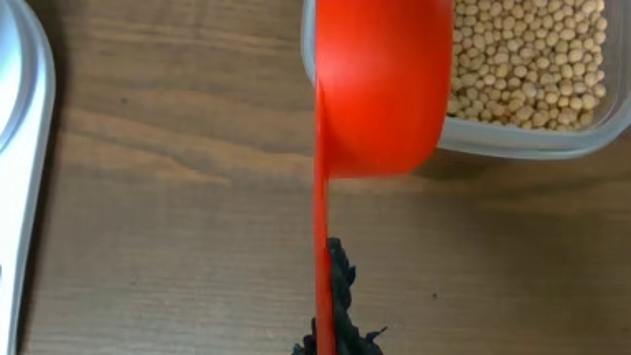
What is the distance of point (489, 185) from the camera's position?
30.8 centimetres

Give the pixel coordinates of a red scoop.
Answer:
(375,47)

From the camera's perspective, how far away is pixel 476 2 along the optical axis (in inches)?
10.70

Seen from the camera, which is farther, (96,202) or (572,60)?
(96,202)

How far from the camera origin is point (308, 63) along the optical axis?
24.6 cm

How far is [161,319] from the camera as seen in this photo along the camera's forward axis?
0.286 meters

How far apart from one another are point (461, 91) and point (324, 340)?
0.207 metres

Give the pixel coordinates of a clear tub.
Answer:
(544, 40)

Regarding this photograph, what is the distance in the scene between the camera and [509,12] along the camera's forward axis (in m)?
0.273

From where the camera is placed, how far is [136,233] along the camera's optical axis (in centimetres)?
29.4

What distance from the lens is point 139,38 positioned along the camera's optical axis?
0.315 m

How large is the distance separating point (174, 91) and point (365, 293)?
15.7 cm

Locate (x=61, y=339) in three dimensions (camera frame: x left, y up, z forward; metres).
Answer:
(0.135, -0.086, 0.282)

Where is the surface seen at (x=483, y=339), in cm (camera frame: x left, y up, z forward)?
(-9.3, -8.9, 29.1)

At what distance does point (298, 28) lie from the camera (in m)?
0.321

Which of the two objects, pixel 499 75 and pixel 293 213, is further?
pixel 293 213

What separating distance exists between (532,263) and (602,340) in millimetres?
58

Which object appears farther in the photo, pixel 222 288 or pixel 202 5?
pixel 202 5

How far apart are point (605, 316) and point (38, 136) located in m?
0.324
